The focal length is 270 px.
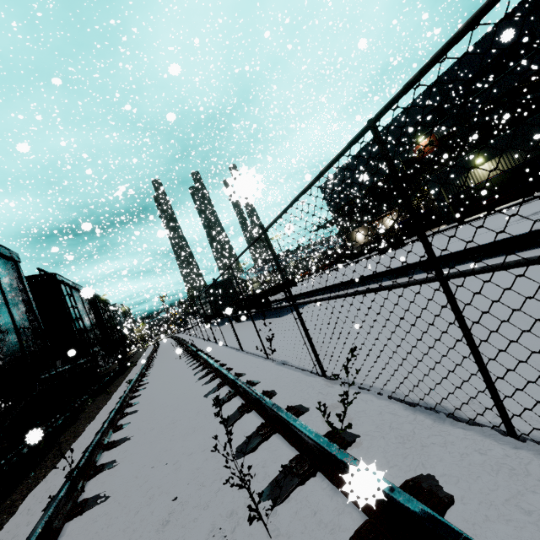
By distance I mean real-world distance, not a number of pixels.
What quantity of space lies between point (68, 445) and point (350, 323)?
637cm

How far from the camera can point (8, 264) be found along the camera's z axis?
7.10 meters

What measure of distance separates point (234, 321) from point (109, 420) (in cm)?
1891

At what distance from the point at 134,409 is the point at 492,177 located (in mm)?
28048

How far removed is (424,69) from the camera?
1306mm

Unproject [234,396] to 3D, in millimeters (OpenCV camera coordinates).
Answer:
(-506, 1835, 3902)

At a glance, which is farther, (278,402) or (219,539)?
(278,402)

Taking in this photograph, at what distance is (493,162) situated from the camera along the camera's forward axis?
21188 mm

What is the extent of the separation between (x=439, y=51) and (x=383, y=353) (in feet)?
10.6

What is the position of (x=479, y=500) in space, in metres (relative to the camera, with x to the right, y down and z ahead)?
(0.96, 1.06, 1.24)

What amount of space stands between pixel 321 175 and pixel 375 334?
3246 millimetres

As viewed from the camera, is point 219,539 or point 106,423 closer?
point 219,539

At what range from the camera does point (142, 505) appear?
7.59 ft

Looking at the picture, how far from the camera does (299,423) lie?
211 centimetres

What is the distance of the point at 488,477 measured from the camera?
133 centimetres

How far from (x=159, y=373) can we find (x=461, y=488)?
31.1 ft

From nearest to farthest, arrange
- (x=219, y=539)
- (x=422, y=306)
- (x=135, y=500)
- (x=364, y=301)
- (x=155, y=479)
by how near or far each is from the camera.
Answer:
(x=219, y=539) → (x=135, y=500) → (x=155, y=479) → (x=422, y=306) → (x=364, y=301)

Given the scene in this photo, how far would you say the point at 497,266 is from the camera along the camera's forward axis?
1324 millimetres

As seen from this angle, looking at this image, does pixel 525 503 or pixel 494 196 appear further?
pixel 494 196

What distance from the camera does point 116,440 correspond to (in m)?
4.08

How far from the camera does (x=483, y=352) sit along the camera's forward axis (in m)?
2.63

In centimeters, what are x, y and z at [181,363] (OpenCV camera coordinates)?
(-309, 327, 947)

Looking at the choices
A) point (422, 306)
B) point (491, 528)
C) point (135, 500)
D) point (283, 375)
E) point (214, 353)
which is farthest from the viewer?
point (214, 353)
